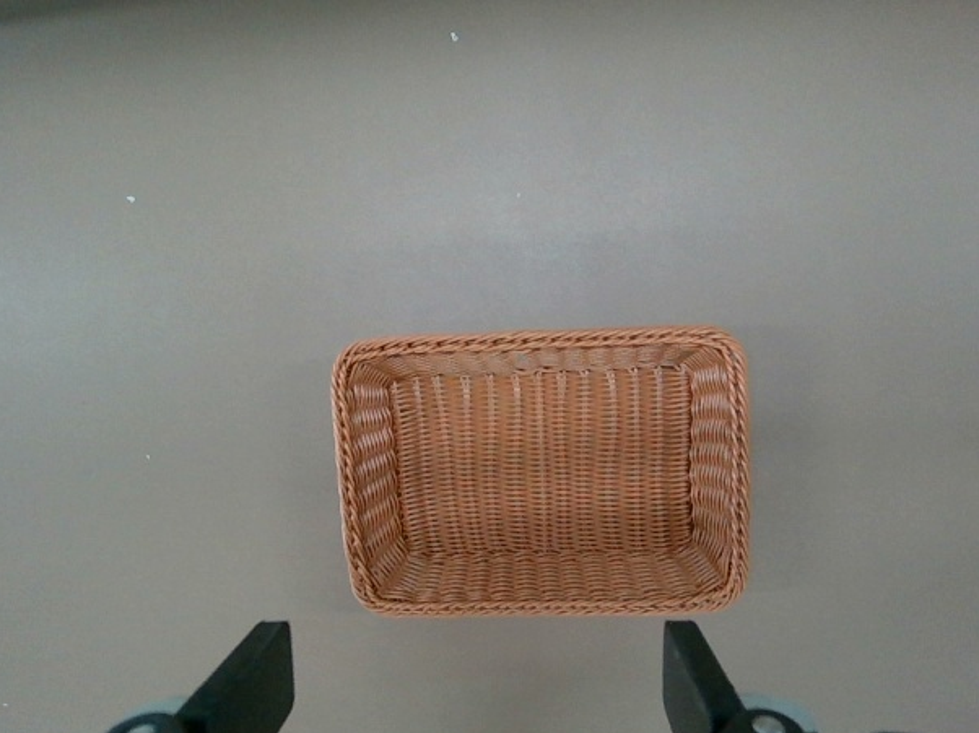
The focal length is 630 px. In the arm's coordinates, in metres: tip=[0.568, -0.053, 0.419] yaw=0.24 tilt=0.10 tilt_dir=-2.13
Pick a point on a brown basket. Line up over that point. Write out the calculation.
Brown basket: at (558, 472)
Spot straight below the gripper: (539, 394)
Gap right in the picture ≈ 0.017 m
Gap up in the picture ≈ -0.073 m
Picture right, in the arm's axes = (cos(yaw), sin(yaw)) = (cos(0.24), sin(0.24)) = (0.971, 0.238)
Picture up, in the arm's axes = (-sin(yaw), cos(yaw)) = (-0.238, 0.971)
Move = gap right × picture right + gap up × picture up = 0.017 × (0.971, 0.238) + (-0.073) × (-0.238, 0.971) = (0.034, -0.067) m
Goal = tip + move = (0.568, -0.053) + (0.034, -0.067) = (0.602, -0.120) m
Distance to move = √(0.034² + (-0.067)²) = 0.075 m
Already lined up (within 0.02 m)? 0.075 ≥ 0.02, so no
